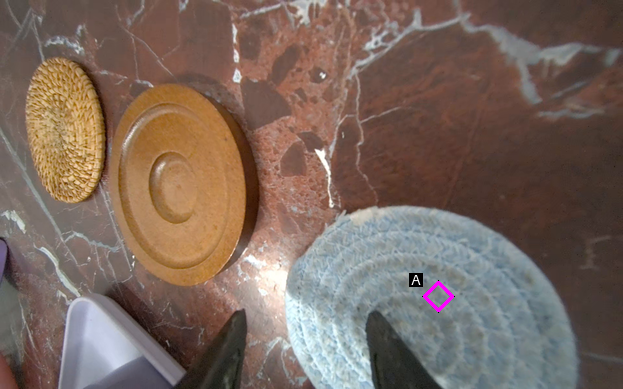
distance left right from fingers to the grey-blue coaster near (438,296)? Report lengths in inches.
right 2.1 inches
